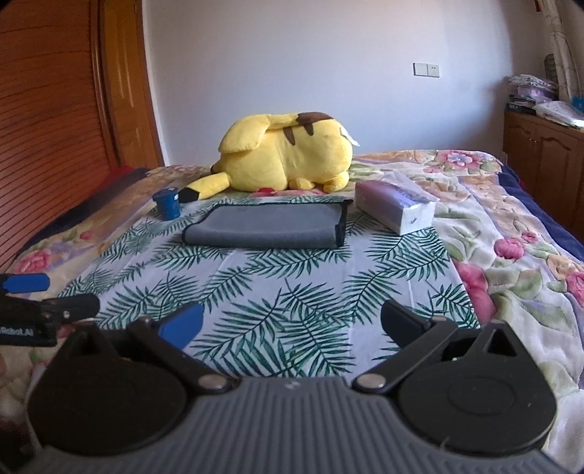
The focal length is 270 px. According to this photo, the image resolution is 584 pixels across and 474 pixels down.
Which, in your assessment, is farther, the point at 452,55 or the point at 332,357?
the point at 452,55

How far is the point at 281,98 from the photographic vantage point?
61.92 inches

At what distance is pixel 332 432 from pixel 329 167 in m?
0.708

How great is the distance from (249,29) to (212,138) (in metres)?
0.834

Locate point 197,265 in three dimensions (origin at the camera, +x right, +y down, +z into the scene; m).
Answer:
(-0.160, 0.044, 0.430)

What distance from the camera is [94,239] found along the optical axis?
1.882 ft

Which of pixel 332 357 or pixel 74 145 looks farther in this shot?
pixel 74 145

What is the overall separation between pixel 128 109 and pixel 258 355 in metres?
1.913

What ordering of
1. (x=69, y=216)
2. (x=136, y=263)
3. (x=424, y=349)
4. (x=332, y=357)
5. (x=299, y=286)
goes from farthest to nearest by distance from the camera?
(x=69, y=216) → (x=136, y=263) → (x=299, y=286) → (x=332, y=357) → (x=424, y=349)

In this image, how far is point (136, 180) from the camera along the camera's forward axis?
90.9cm

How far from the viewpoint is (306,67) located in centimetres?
143.7

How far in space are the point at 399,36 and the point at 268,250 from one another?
5.299 feet

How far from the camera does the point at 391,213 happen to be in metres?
0.461

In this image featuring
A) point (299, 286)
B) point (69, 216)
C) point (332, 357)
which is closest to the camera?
point (332, 357)

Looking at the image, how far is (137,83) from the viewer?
1.474m

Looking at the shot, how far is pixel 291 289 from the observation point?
0.361 meters

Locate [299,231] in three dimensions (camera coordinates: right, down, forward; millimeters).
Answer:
(9, -13, 447)

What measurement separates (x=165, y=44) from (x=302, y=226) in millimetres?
1971

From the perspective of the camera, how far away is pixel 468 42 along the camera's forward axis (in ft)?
3.552

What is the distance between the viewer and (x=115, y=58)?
120.6cm

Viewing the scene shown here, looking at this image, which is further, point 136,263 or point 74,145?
point 74,145

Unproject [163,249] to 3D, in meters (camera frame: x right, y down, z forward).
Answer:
(-0.254, 0.020, 0.487)

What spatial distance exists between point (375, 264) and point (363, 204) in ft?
0.608
